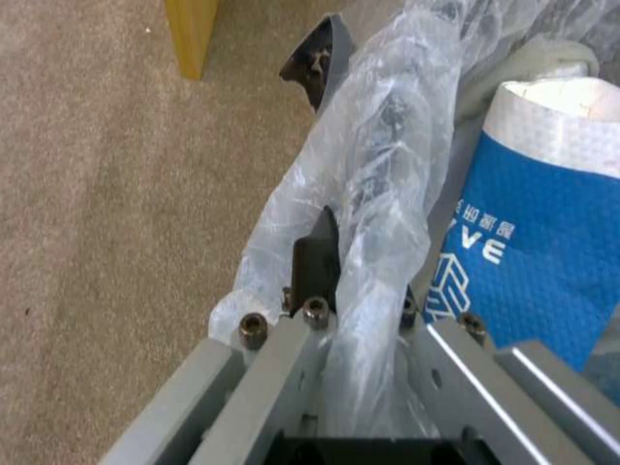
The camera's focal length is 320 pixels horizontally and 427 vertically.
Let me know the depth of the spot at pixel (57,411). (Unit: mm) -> 308
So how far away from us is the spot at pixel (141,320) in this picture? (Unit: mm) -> 341
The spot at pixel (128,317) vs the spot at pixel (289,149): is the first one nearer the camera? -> Yes
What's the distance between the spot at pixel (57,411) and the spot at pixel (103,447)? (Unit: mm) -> 53
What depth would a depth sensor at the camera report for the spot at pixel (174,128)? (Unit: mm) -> 405
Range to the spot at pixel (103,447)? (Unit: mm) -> 309
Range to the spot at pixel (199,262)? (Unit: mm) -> 368
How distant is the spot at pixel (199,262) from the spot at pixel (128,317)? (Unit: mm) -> 85
